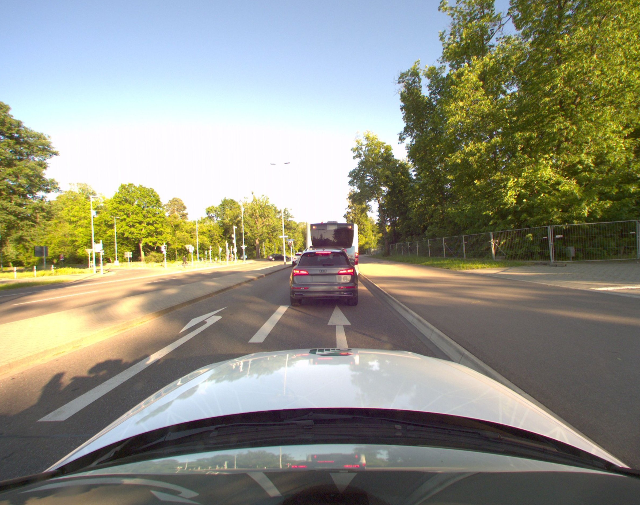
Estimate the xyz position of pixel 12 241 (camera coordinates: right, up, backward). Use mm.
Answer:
(-33023, 1151, -28882)

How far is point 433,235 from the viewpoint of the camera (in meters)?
27.9

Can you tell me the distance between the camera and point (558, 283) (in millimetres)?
7704

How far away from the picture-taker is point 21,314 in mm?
7141

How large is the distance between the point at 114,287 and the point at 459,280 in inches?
620

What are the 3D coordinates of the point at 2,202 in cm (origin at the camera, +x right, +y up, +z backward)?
(-2901, 451, -2453)

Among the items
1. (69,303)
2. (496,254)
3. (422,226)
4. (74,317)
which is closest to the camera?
(74,317)

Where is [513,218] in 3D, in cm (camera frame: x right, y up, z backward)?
(1214, 207, -1590)

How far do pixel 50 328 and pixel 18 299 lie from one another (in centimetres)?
800

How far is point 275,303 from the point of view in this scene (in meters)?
7.72

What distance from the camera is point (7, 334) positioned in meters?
4.76

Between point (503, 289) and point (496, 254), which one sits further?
point (496, 254)

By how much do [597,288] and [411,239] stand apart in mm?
29635

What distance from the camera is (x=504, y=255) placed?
15.9 meters

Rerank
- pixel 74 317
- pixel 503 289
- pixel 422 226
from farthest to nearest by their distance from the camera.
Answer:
pixel 422 226
pixel 503 289
pixel 74 317

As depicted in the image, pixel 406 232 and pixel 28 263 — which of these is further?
pixel 28 263

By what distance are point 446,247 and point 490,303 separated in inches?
794

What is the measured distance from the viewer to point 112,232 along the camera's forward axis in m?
66.4

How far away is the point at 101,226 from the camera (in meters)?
66.1

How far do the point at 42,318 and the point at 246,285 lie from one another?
6.78 m

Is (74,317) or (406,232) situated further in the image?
(406,232)

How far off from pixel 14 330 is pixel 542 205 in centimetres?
2107

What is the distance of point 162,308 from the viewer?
684cm
